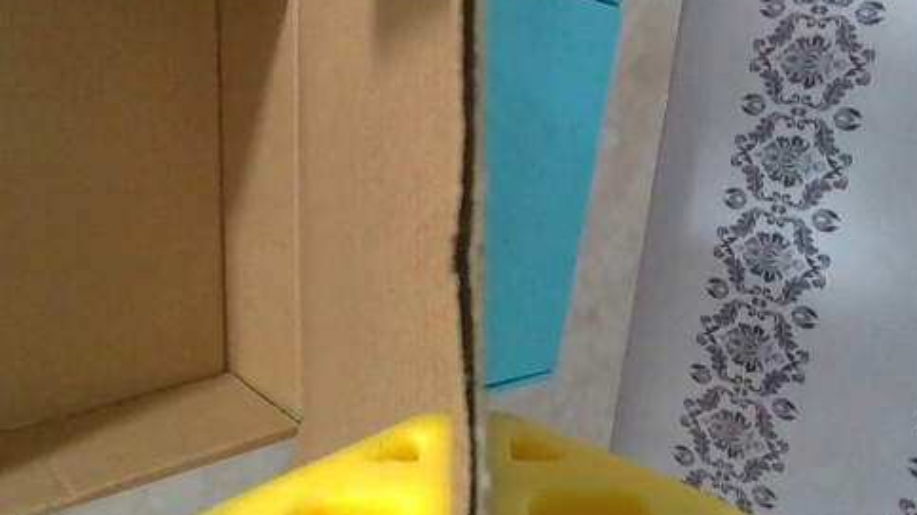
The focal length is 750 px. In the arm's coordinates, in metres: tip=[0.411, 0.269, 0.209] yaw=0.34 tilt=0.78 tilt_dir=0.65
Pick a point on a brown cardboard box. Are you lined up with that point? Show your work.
Brown cardboard box: at (19, 183)
Where the gripper would land, going straight down: (42, 187)
Offset right in the image ≈ -0.006 m
Offset up in the image ≈ 0.002 m
Image right, in the arm's axes = (cos(yaw), sin(yaw)) = (cos(0.34), sin(0.34)) = (0.943, 0.333)
Image up, in the arm's axes = (-sin(yaw), cos(yaw)) = (-0.333, 0.943)
Move = offset right × image right + offset up × image up = -0.006 × (0.943, 0.333) + 0.002 × (-0.333, 0.943) = (-0.006, 0.000) m
New position = tip + move = (0.411, 0.269) + (-0.006, 0.000) = (0.405, 0.269) m
Length of the move = √((-0.006)² + 0.000²) = 0.006 m
Lined up (within 0.02 m)? 0.006 < 0.02, so yes
